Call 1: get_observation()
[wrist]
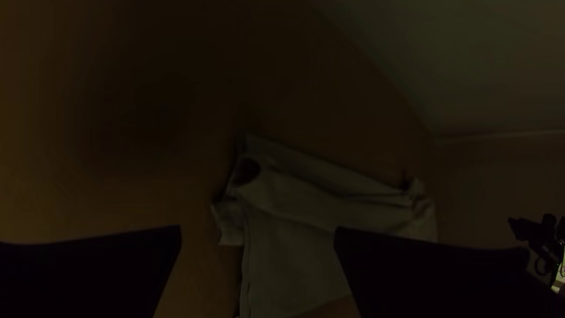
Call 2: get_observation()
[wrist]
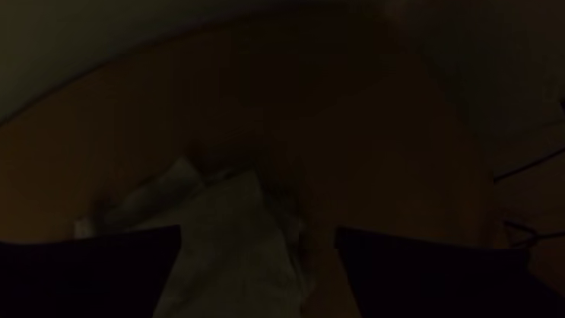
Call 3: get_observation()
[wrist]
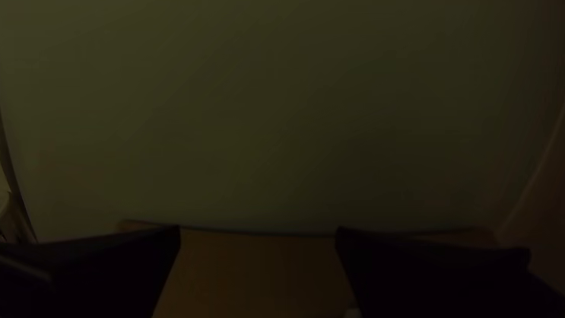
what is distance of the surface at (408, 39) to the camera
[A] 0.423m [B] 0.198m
[A] 0.423m

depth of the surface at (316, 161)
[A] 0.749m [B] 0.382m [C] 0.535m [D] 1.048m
[C] 0.535m

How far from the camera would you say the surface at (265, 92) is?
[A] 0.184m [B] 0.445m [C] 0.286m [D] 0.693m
[B] 0.445m

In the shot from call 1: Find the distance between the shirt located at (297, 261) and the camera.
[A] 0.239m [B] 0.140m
[A] 0.239m

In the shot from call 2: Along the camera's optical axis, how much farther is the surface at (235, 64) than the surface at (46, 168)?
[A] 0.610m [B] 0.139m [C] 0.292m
[B] 0.139m

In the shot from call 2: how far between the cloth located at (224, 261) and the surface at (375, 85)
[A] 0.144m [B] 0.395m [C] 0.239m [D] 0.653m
[B] 0.395m

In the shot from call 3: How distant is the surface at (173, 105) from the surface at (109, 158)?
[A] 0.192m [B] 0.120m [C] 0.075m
[A] 0.192m

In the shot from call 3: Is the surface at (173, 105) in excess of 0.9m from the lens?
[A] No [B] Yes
[A] No

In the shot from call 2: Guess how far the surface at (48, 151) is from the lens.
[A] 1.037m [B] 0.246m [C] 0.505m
[B] 0.246m

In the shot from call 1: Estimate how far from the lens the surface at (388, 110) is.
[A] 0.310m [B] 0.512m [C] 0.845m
[B] 0.512m

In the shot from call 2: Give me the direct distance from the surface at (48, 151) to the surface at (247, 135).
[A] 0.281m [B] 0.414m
[A] 0.281m

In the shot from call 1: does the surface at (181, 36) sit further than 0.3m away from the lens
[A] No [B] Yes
[A] No

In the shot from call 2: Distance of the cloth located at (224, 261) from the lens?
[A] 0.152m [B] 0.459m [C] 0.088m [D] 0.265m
[D] 0.265m

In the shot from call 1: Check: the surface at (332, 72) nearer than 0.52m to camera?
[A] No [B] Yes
[B] Yes

